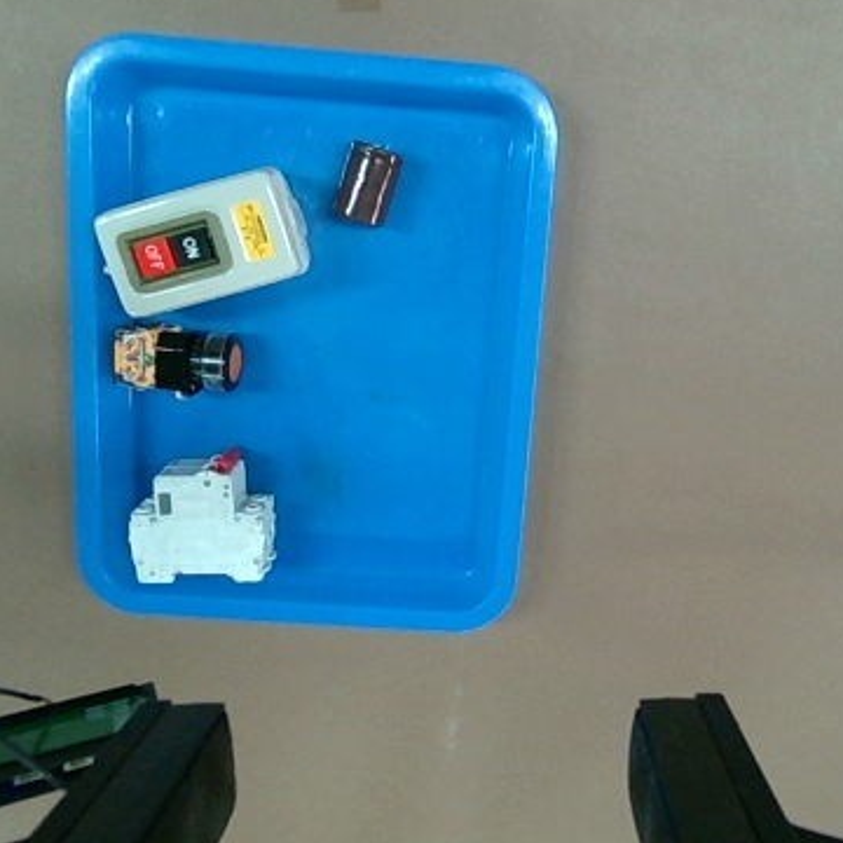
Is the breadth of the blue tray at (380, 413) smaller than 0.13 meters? nope
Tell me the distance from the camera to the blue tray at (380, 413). approximately 0.558 meters
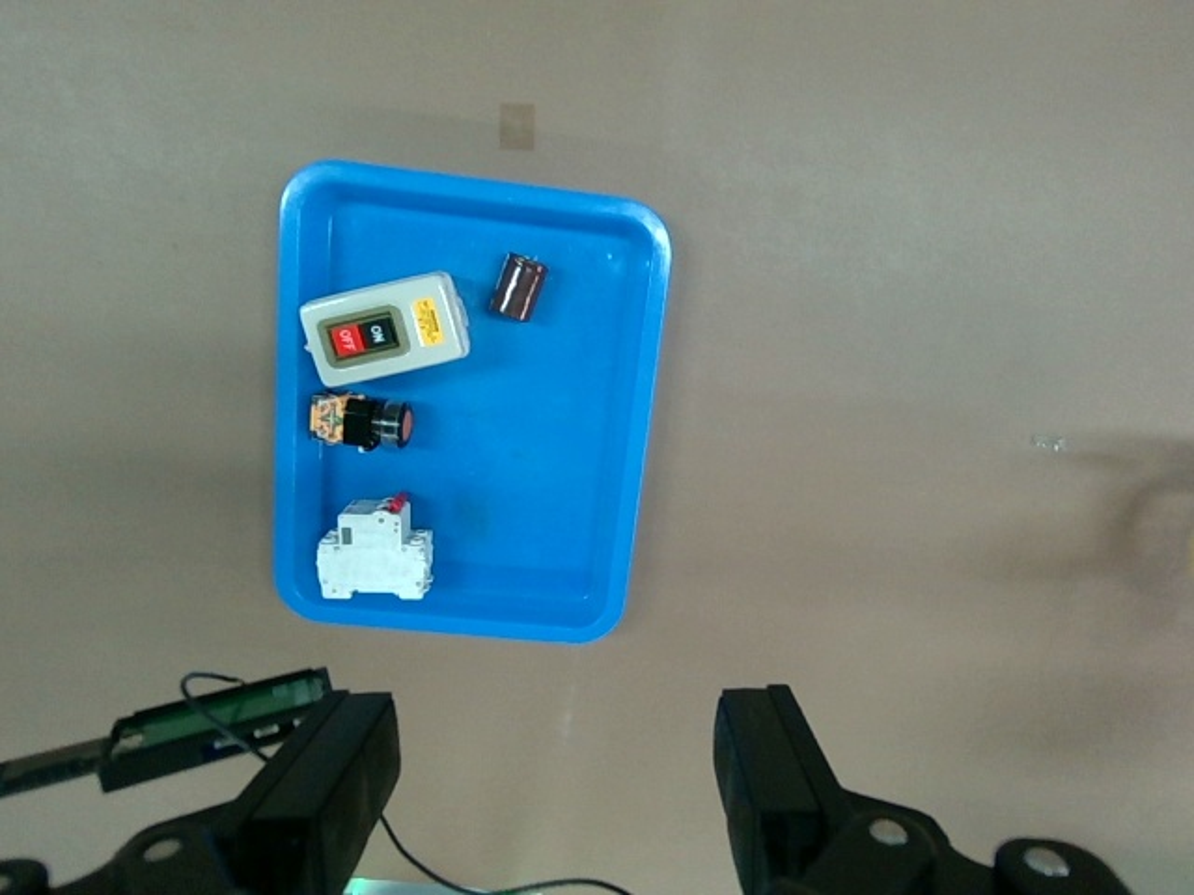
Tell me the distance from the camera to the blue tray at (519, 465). approximately 0.559 meters
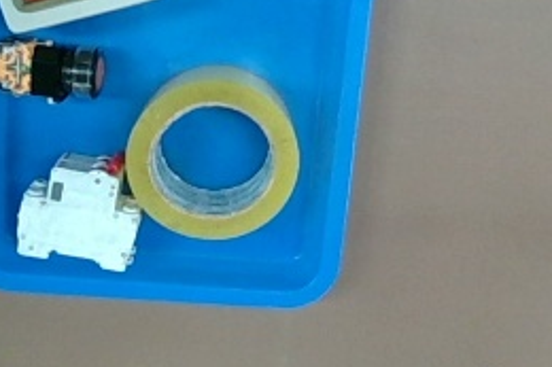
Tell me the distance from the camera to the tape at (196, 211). approximately 0.553 meters
